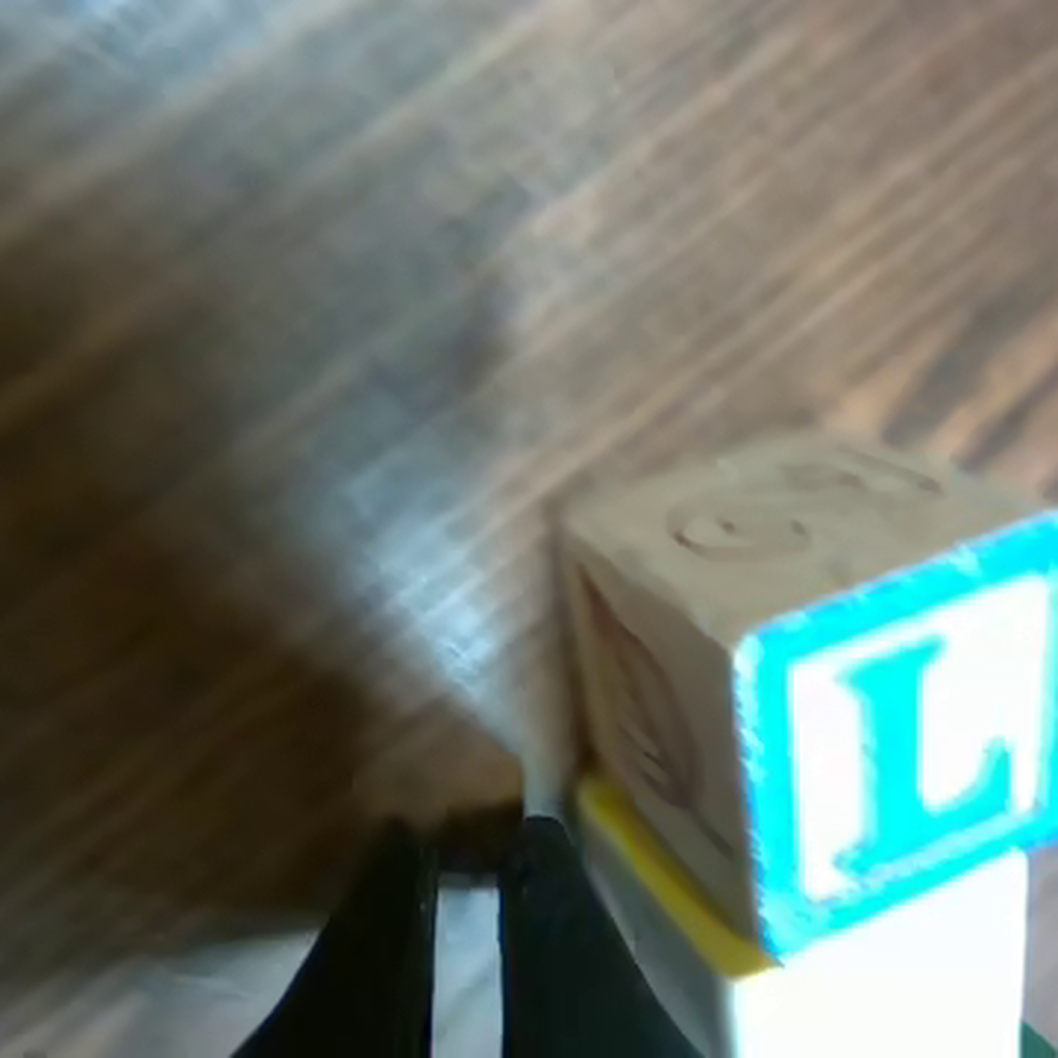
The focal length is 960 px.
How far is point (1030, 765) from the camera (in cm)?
7.2
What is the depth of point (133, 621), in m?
0.08
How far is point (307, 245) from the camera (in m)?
0.07
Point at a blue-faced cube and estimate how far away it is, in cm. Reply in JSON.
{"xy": [836, 601], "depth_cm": 6.2}
